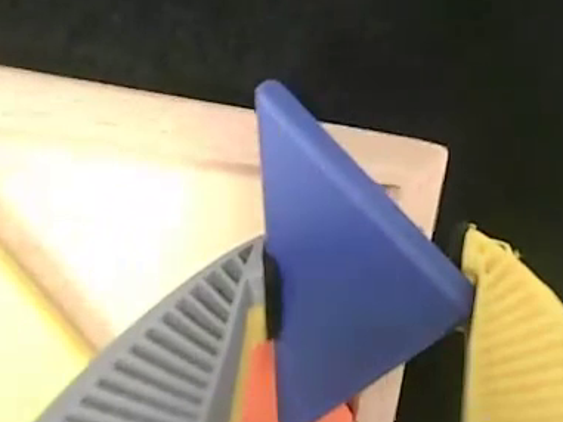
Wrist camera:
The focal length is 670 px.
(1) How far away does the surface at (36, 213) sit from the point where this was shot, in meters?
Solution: 0.132 m
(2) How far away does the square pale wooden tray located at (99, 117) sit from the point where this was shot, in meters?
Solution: 0.129 m
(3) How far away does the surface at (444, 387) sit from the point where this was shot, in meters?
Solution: 0.171 m
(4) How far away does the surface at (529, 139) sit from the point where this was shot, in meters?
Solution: 0.158 m
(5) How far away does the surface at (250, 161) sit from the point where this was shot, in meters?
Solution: 0.138 m
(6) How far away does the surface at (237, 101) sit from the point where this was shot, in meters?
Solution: 0.136 m
